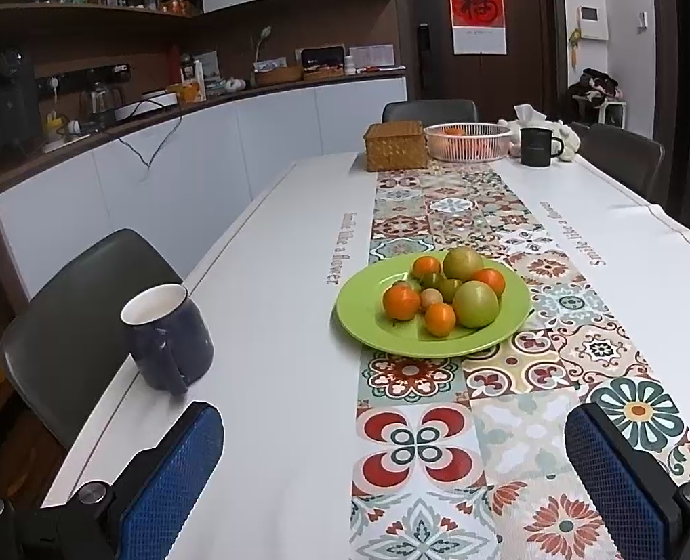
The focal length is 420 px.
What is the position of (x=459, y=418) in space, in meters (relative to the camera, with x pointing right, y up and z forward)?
(0.093, -0.115, 0.322)

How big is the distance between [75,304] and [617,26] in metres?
2.619

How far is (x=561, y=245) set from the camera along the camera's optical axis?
0.567m

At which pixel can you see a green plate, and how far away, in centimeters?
(362, 326), 43.6 centimeters

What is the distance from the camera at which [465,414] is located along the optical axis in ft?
1.067

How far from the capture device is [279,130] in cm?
205.2

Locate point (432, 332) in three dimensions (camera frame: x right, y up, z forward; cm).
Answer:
(8.7, -5.3, 40.9)

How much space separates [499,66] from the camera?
216.0cm

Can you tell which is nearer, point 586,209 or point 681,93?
point 586,209

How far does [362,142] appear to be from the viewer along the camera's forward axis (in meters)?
2.051

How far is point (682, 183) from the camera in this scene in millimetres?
1556

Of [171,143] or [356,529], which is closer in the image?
[356,529]

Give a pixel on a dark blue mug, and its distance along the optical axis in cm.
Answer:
(170, 336), 37.7 cm

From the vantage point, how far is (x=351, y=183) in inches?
38.67

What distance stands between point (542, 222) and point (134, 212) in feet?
3.783

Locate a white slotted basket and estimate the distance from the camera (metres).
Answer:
[468,143], 1.003 metres

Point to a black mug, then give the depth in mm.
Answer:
(539, 147), 940 mm

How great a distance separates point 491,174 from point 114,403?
2.910 feet

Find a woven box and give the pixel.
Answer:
(396, 144)

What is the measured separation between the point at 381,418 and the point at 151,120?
1.336 metres

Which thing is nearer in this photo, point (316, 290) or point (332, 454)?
point (332, 454)

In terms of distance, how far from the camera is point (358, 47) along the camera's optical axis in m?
2.028
